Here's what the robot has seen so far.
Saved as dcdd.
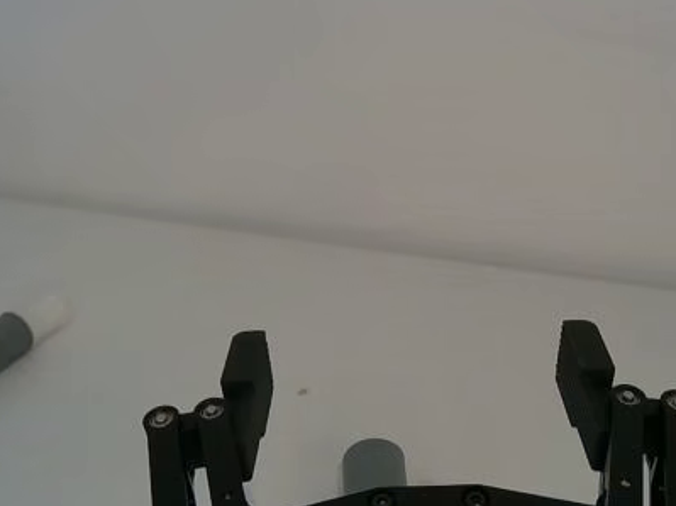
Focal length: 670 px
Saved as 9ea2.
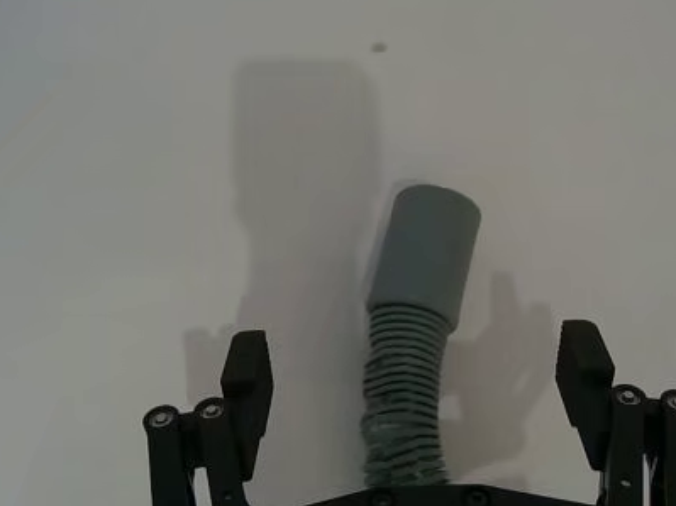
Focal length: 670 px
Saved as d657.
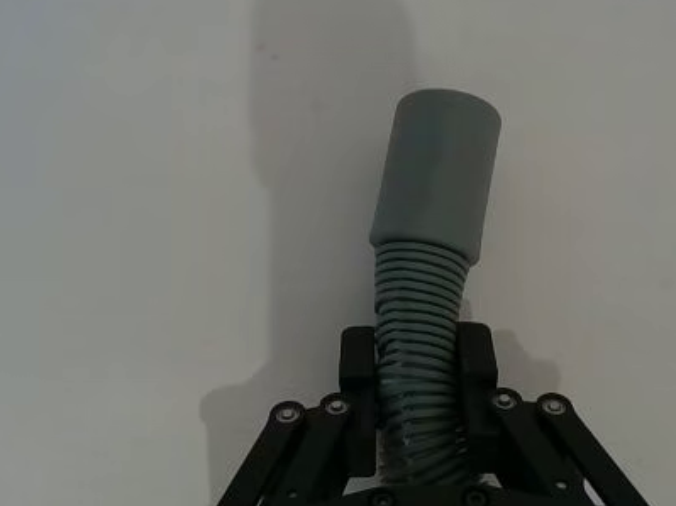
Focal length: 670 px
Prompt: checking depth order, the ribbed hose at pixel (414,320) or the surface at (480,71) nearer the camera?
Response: The ribbed hose at pixel (414,320)

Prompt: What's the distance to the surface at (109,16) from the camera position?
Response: 211 millimeters

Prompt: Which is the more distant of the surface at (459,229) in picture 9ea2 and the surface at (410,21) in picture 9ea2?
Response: The surface at (410,21) in picture 9ea2

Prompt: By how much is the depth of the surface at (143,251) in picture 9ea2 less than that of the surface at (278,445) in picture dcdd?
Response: 118 millimeters

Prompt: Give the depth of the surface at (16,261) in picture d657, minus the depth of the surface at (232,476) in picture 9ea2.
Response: 54 millimeters

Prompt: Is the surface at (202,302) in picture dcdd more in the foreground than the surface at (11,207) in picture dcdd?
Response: Yes

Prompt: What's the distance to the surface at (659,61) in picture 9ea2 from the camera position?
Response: 260 millimeters

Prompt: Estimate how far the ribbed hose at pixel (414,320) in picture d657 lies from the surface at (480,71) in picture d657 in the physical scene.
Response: 89 millimeters

